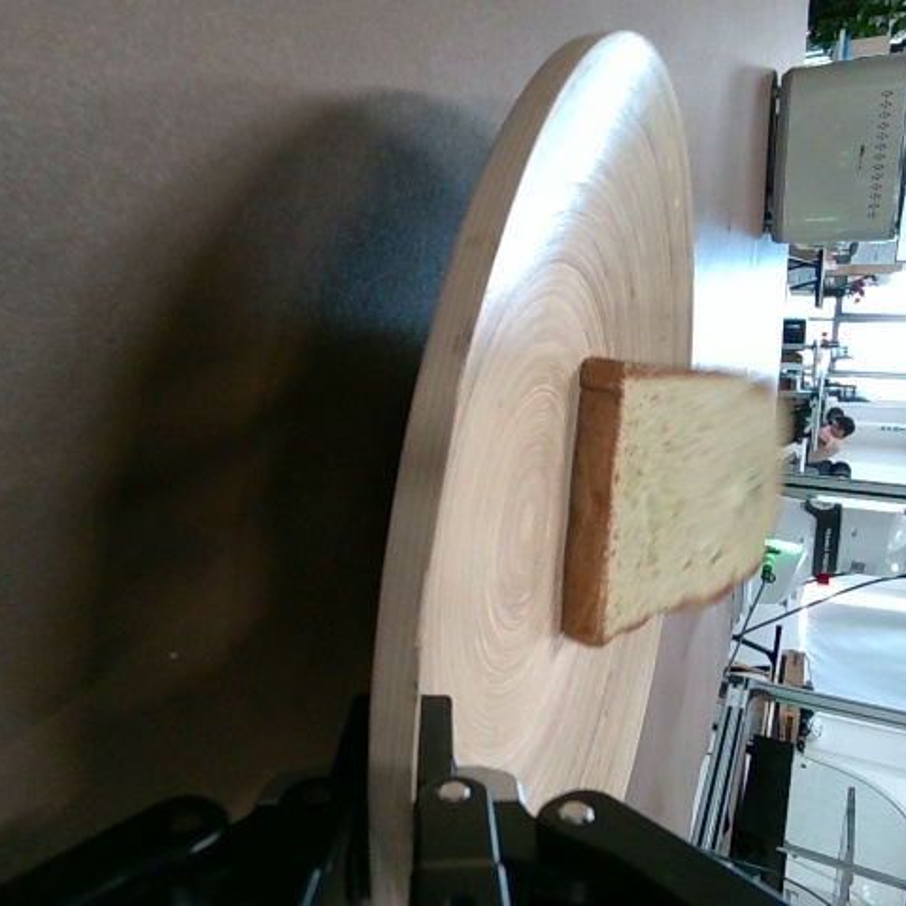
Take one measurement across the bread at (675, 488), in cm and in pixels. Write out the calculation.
Actual size ≈ 9.9 cm
Edges: (665, 613), (686, 370)
Size in the image = √((686 − 665)² + (613 − 370)²) = 244 px
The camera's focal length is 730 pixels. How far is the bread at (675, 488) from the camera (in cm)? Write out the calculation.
Distance = focal length × actual size / size in the image = 730 × 9.9 / 244 = 29.6 cm
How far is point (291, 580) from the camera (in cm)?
17.1
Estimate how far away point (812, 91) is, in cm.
100.0
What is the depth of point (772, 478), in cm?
37.7
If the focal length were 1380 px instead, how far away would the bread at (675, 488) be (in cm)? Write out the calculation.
Distance = focal length × actual size / size in the image = 1380 × 9.9 / 244 = 56.0 cm
